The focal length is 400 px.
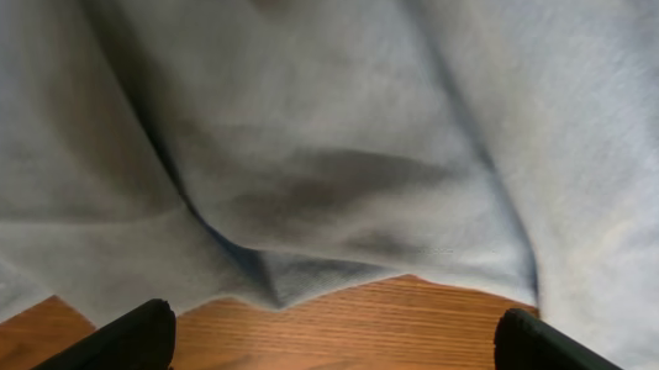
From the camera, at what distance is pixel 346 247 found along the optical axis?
0.508 feet

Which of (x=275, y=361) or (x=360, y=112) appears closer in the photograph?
(x=360, y=112)

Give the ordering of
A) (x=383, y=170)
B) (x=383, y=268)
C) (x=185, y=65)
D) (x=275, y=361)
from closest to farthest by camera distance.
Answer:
(x=185, y=65) → (x=383, y=170) → (x=383, y=268) → (x=275, y=361)

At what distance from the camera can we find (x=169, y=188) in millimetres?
135

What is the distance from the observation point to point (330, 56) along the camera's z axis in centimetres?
11.9

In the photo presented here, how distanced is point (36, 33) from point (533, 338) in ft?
0.466

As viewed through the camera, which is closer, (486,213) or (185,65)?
(185,65)

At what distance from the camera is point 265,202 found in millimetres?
143

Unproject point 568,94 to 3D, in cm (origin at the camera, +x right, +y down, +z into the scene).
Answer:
(7.8, -3.0, 12.8)

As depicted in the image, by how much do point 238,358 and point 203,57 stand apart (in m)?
0.136

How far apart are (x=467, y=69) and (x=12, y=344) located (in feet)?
0.700

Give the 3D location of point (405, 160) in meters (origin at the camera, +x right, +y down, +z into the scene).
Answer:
(0.026, -0.008, 0.138)

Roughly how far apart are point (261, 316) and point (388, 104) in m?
0.105

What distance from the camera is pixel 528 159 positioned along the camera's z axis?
0.457 ft

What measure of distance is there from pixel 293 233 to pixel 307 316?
0.150 feet

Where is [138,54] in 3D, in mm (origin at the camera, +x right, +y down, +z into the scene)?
(-55, -38, 116)

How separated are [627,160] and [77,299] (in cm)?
20.2

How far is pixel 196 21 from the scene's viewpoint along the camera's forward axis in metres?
0.113

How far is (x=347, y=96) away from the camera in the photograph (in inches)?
4.95

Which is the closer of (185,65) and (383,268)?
(185,65)

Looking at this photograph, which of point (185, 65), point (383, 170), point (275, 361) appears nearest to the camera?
point (185, 65)

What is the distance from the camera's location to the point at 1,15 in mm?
106

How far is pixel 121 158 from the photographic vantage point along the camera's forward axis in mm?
126
